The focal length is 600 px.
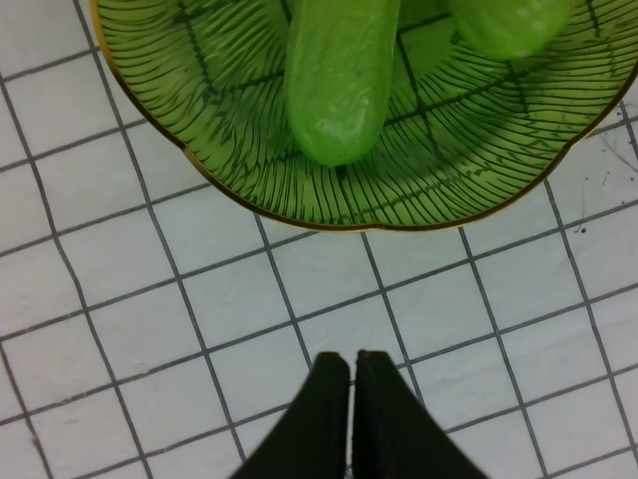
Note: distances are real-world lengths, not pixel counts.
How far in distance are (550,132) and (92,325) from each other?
240mm

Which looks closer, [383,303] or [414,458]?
[414,458]

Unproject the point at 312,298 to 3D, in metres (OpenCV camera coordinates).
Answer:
(-0.004, 0.030, 0.303)

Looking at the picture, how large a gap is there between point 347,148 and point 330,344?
0.343 feet

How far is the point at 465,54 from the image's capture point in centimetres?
29.7

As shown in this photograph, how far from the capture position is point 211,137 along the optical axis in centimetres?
27.3

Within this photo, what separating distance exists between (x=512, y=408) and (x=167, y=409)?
17.5 centimetres

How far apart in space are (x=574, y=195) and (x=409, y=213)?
0.092 m

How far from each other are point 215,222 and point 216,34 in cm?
9.0

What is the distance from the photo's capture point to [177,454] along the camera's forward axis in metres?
0.307

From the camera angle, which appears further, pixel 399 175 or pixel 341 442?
pixel 399 175

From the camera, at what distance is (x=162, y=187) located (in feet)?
0.984

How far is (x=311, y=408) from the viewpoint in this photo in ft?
0.299

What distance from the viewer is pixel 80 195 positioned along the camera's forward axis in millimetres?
300

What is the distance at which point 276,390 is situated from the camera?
30.5 cm

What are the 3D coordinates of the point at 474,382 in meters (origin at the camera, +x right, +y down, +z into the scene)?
(0.080, 0.074, 0.305)

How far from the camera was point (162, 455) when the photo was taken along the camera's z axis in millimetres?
307

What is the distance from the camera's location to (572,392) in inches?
12.01

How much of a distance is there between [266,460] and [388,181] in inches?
8.85

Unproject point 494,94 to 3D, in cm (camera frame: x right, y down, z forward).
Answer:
(8.7, -7.2, 29.6)

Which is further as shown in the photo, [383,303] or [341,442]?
[383,303]
